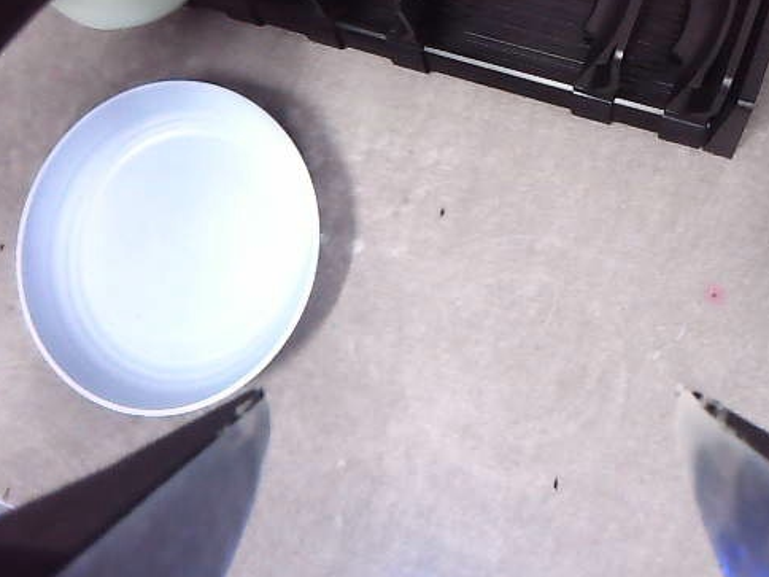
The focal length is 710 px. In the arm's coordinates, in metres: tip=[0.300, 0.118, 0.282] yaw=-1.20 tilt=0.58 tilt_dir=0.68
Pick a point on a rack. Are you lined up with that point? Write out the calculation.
Rack: at (636, 16)
Going straight down, the gripper lands at: (579, 402)
Gap right in the picture: about 0.034 m
Gap up in the picture: about 0.193 m
Picture right, in the arm's axes = (cos(yaw), sin(yaw)) = (cos(-1.20), sin(-1.20)) = (0.362, -0.932)
Picture up, in the arm's axes = (-sin(yaw), cos(yaw)) = (0.932, 0.362)
Move = gap right * picture right + gap up * picture up = 0.034 * (0.362, -0.932) + 0.193 * (0.932, 0.362) = (0.192, 0.038) m
Goal = tip + move = (0.300, 0.118) + (0.192, 0.038) = (0.492, 0.156) m
Length of the move = sqrt(0.192^2 + 0.038^2) = 0.196 m
Lined up (within 0.02 m)? 0.196 >= 0.02, so no
